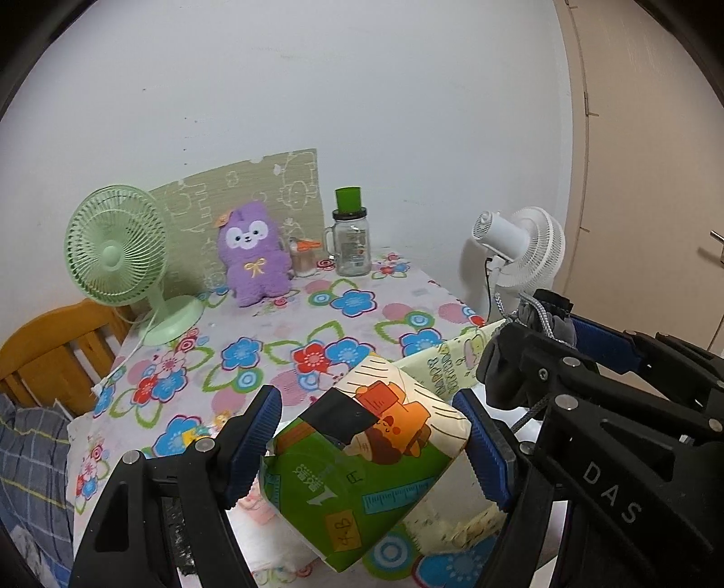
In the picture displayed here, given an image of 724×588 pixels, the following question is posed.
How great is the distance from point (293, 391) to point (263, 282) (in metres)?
0.27

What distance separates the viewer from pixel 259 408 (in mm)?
93

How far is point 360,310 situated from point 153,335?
1.409 feet

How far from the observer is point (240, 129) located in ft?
1.53

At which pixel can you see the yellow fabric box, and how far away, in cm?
[445, 369], 26.4 cm

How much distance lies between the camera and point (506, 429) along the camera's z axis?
0.268ft

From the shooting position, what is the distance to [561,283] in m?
1.07

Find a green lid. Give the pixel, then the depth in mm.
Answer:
(348, 200), 521 mm

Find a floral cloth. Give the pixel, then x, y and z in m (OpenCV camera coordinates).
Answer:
(280, 335), at (-0.141, 0.032, 0.450)

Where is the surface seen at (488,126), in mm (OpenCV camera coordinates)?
(387, -595, 662)

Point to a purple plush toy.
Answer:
(253, 253)

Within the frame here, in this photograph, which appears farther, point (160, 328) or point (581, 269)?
point (581, 269)

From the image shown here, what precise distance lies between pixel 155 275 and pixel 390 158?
1.964 ft

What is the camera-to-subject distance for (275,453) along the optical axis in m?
0.09

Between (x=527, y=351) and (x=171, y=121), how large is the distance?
71.7 centimetres

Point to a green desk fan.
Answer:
(117, 263)

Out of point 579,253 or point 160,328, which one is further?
point 579,253

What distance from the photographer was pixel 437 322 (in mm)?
448

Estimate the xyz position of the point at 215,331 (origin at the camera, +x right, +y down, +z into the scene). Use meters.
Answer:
(-0.283, 0.029, 0.472)

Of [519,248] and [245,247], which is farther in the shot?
[519,248]

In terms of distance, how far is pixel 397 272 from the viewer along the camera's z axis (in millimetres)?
608

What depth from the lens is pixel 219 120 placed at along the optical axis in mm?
433

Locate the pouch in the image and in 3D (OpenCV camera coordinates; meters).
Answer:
[540, 317], at (0.081, 0.001, 0.110)
